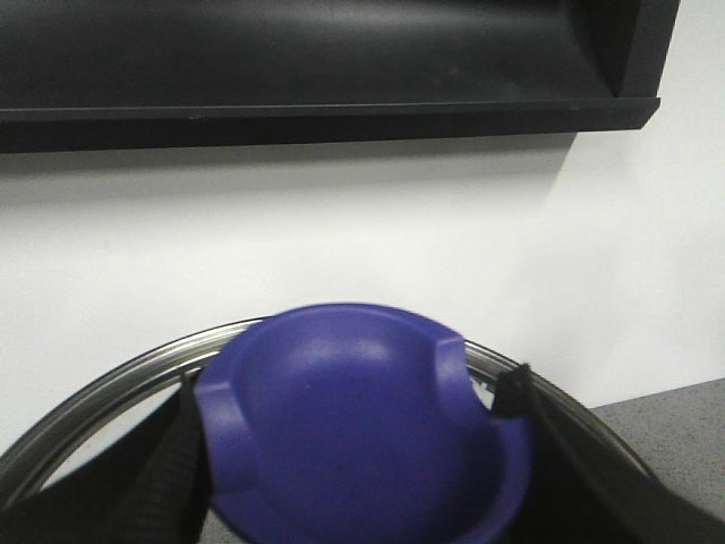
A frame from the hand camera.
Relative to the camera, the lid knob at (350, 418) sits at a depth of 12 cm.
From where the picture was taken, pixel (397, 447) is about 11 cm away.
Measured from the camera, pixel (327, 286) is 43 cm away.
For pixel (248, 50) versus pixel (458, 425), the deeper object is pixel (248, 50).
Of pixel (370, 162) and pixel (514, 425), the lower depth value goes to pixel (514, 425).
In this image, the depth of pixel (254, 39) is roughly 32 cm.
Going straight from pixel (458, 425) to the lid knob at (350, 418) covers 2 cm.
